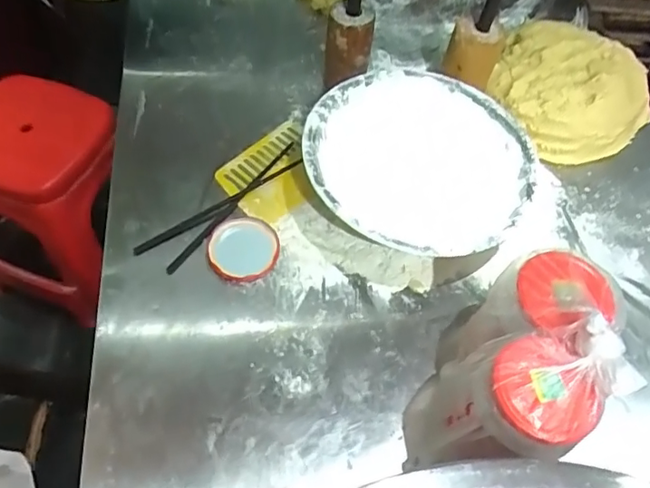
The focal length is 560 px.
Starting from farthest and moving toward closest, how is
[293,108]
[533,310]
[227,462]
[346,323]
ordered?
[293,108]
[346,323]
[227,462]
[533,310]

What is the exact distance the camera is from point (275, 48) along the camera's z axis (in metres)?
0.893

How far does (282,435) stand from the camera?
0.558 metres

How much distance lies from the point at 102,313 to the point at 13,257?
33.21 inches

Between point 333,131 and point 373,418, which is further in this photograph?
point 333,131

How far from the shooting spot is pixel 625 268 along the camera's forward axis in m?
0.705

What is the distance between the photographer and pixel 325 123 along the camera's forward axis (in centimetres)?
69.4

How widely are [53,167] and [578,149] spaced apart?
1066 millimetres

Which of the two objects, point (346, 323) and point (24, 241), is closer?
point (346, 323)

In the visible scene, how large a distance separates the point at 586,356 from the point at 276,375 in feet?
1.005

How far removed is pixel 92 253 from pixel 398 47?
0.764 meters

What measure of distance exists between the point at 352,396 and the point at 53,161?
0.965m

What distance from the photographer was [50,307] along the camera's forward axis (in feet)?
4.651

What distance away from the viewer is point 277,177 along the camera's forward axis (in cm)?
72.5

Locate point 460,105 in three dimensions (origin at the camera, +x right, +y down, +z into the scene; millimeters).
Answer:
(181, -184, 739)

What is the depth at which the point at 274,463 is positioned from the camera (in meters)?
0.549

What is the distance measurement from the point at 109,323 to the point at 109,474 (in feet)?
0.520

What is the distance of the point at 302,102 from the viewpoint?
2.678ft

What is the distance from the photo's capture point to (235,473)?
21.41 inches

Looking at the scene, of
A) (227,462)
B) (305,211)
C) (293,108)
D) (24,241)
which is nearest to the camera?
(227,462)

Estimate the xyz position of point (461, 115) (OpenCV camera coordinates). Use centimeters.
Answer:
(18.1, -17.0, 73.7)

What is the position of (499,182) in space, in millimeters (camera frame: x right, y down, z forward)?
(217, -76, 693)

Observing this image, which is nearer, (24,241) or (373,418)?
(373,418)
